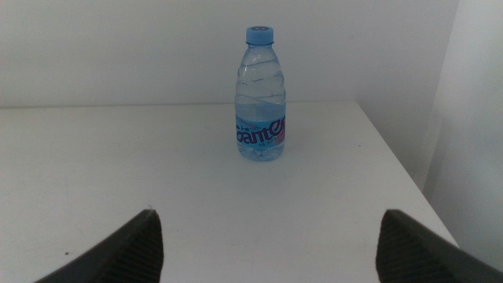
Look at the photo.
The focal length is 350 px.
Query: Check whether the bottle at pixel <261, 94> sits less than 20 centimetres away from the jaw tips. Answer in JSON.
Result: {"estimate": false}
